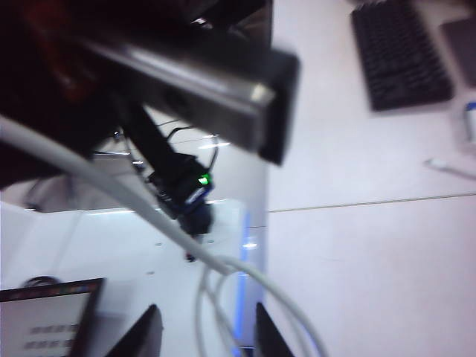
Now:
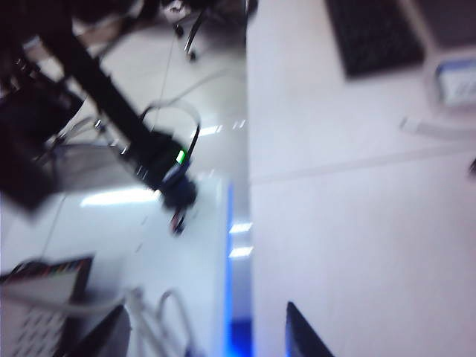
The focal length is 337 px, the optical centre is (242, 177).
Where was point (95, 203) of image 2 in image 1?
[111, 222]
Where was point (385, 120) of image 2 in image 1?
[410, 157]
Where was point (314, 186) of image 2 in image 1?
[333, 222]
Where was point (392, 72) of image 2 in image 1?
[418, 108]
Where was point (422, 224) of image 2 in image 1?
[446, 274]
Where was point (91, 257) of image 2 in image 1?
[102, 278]
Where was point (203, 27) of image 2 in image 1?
hidden
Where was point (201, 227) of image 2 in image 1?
[215, 256]
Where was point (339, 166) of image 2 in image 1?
[360, 202]
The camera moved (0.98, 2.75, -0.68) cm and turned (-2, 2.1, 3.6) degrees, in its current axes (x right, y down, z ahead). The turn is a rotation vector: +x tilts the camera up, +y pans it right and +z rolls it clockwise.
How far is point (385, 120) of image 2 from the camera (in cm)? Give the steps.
In image 1: (410, 157)
Lens distortion: small
Corrected for the turn = (410, 157) rotated by (2, -2.1, -3.6) degrees = (393, 136)
Shift in y = 136 - 120 = 16 px
Pixels from centre = 136 - 177 = -41 px
Depth = (focal length * move down - pixels from centre * move ahead) / shift = (337 * 2.75 - (-41) * (-0.68)) / 16 = (926.75 - 27.88) / 16 = 898.87 / 16 = 56.2 cm
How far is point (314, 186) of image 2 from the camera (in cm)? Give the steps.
In image 1: (333, 222)
Lens distortion: small
Corrected for the turn = (333, 222) rotated by (2, -2.1, -3.6) degrees = (322, 204)
Shift in y = 204 - 186 = 18 px
Pixels from centre = 204 - 177 = 27 px
Depth = (focal length * move down - pixels from centre * move ahead) / shift = (337 * 2.75 - 27 * (-0.68)) / 18 = (926.75 - (-18.36)) / 18 = 945.11 / 18 = 52.5 cm
